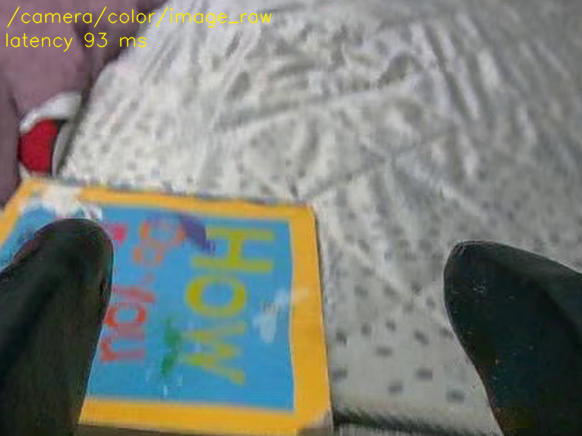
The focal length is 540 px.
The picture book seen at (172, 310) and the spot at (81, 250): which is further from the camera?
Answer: The picture book seen at (172, 310).
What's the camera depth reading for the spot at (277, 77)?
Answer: About 49.4 cm.
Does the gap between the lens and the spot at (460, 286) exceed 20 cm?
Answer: Nope.
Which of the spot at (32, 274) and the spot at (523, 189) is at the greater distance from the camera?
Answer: The spot at (523, 189).
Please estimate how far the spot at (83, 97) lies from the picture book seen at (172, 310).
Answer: About 24.7 cm.
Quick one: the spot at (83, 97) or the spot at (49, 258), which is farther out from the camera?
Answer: The spot at (83, 97).
